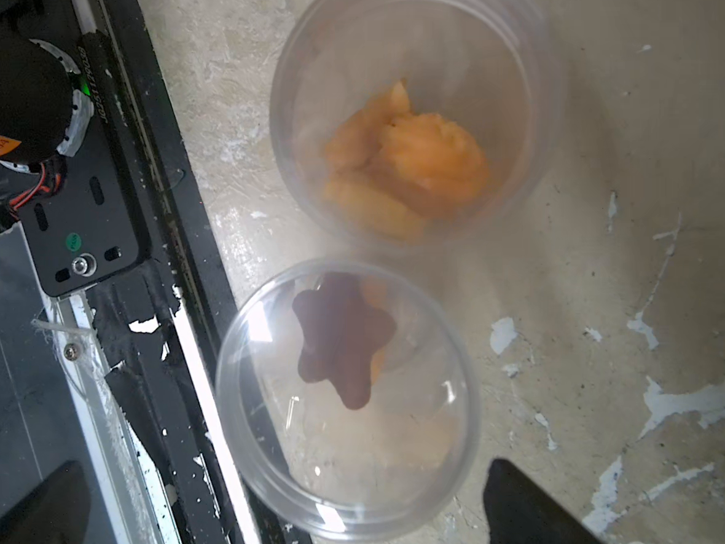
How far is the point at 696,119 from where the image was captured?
0.696ft

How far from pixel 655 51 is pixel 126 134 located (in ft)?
0.865

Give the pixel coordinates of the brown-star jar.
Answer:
(348, 394)

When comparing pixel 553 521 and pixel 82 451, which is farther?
pixel 82 451

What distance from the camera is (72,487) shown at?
80 millimetres

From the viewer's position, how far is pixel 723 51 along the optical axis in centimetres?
21.0

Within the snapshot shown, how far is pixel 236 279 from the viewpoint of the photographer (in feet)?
0.731

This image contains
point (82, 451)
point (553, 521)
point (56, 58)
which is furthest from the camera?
point (82, 451)

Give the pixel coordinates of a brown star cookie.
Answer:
(339, 342)

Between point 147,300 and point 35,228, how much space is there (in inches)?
3.09

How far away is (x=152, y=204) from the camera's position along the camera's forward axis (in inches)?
8.60

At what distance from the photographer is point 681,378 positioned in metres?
0.221

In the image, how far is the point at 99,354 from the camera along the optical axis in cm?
22.3

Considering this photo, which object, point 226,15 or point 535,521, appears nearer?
point 535,521

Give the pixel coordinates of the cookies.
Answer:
(403, 163)

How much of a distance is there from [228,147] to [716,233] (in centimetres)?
23.1

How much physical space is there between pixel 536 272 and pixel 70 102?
0.835 feet

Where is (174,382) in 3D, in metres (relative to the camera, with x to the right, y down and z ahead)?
(-0.110, 0.060, 0.227)

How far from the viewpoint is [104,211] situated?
211 mm

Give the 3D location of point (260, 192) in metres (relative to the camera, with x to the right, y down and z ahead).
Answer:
(-0.056, -0.041, 0.219)
